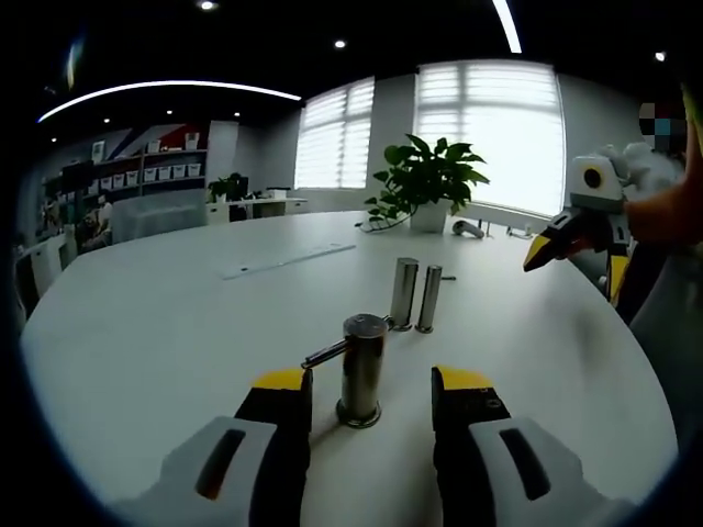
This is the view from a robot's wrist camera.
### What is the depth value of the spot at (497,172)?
Depth: 1.93 m.

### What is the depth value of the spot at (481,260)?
Depth: 0.48 m.

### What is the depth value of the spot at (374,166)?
Depth: 2.79 m.

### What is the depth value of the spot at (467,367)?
Depth: 0.16 m.

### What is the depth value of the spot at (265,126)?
Depth: 4.26 m.

